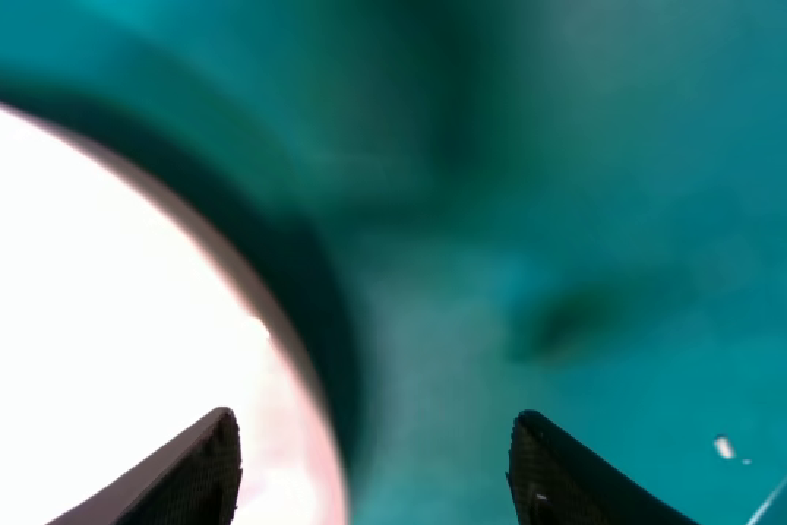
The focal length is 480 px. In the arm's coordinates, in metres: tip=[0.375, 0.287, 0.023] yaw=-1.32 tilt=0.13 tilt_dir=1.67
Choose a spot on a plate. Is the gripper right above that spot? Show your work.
Plate: at (84, 293)
Where the gripper would land: (385, 364)
Error right in the image ≈ -0.073 m
Error up in the image ≈ 0.018 m
Image right, in the arm's axes = (cos(yaw), sin(yaw)) = (cos(-1.32), sin(-1.32)) = (0.248, -0.969)
Image up, in the arm's axes = (-sin(yaw), cos(yaw)) = (0.969, 0.248)
Move = error right × image right + error up × image up = -0.073 × (0.248, -0.969) + 0.018 × (0.969, 0.248) = (-0.001, 0.075) m
Goal = tip + move = (0.375, 0.287) + (-0.001, 0.075) = (0.374, 0.362) m
Distance to move = √((-0.001)² + 0.075²) = 0.075 m
Lined up (within 0.02 m)? 0.075 ≥ 0.02, so no
